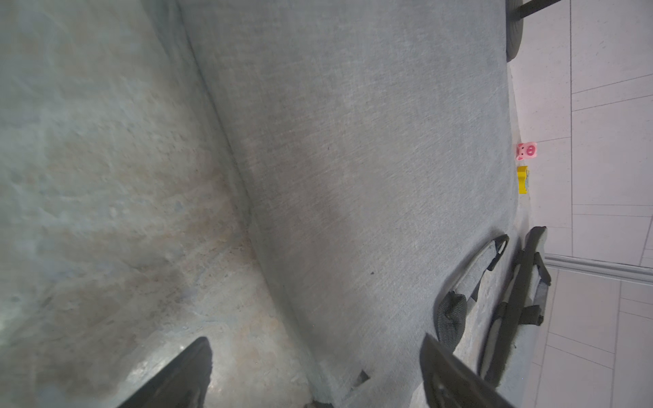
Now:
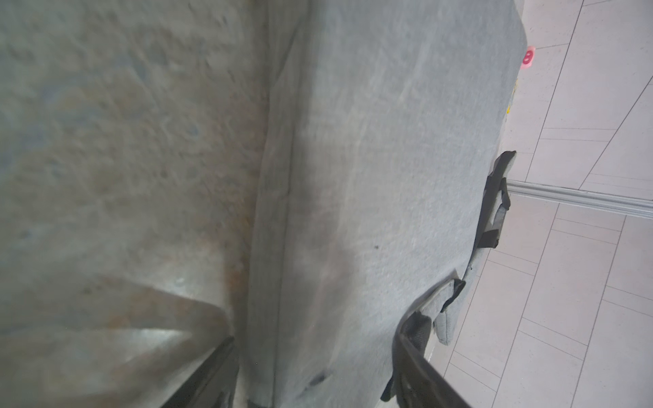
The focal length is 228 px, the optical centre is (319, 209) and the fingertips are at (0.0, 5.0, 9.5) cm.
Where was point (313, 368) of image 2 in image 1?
[353, 371]
